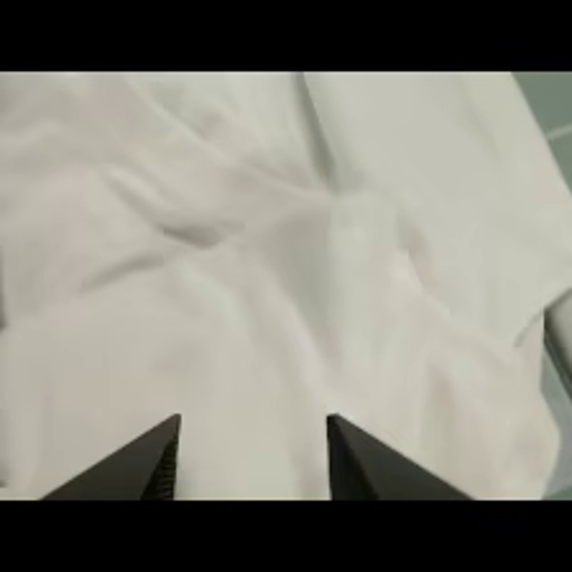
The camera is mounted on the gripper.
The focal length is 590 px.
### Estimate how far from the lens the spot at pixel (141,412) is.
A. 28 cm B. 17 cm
A.

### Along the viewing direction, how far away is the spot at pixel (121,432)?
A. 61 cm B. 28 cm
B.

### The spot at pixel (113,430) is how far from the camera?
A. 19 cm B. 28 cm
B.

